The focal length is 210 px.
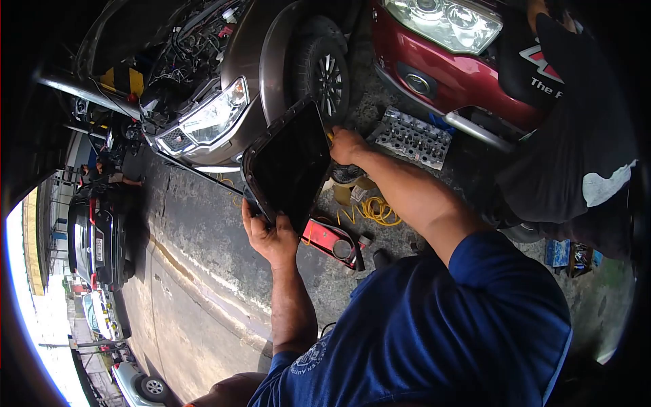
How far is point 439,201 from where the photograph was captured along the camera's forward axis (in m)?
0.282

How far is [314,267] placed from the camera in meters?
1.538

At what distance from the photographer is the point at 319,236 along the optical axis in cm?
139.7

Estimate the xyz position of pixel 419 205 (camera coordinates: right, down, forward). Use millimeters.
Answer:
(148, -11, 307)

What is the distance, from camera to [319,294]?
151.2 centimetres

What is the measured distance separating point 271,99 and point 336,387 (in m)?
1.008

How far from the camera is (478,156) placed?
1172 mm

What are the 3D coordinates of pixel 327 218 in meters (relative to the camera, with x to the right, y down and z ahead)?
(0.012, 0.038, 1.487)

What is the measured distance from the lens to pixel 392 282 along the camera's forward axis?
1.202 ft

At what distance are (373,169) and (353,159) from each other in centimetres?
5.9

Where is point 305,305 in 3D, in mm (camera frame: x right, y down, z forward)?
(-43, 192, 400)

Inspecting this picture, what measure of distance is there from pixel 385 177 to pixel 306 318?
32.3 centimetres

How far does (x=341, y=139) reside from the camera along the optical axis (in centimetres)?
44.6

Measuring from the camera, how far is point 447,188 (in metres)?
0.285

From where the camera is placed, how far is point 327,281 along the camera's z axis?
4.952ft

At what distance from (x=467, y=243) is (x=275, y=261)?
315 millimetres
